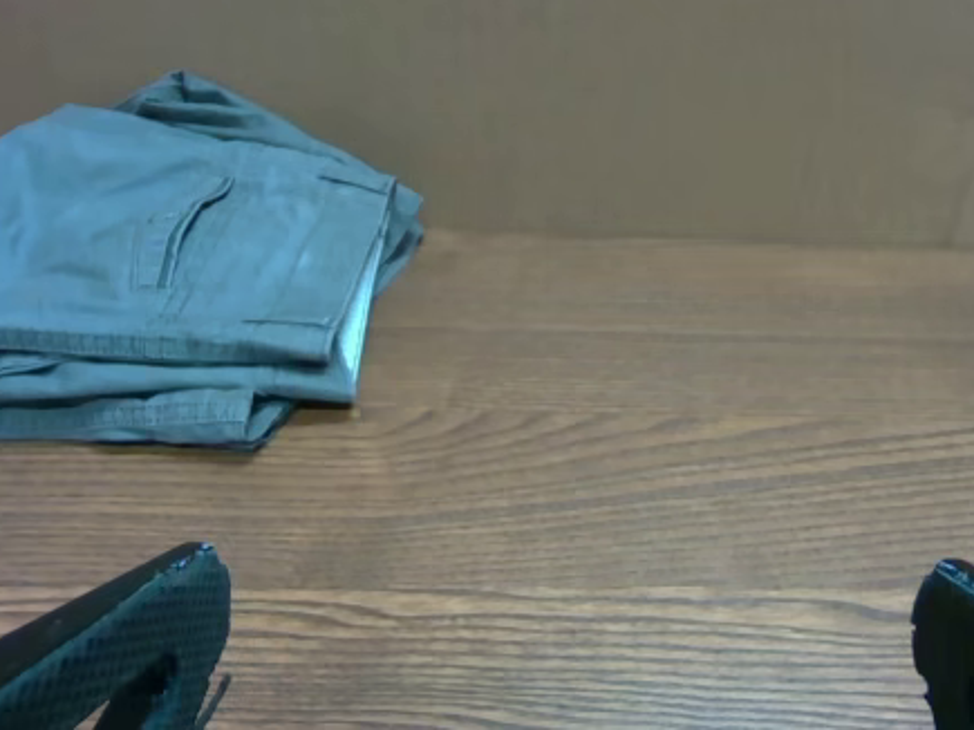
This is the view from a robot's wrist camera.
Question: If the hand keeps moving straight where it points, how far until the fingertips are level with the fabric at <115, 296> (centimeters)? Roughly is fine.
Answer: 27 cm

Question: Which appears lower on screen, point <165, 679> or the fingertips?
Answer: point <165, 679>

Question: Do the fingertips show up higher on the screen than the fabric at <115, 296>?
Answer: no

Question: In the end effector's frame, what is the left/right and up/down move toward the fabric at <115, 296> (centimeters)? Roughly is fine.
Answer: 24 cm left; 8 cm down

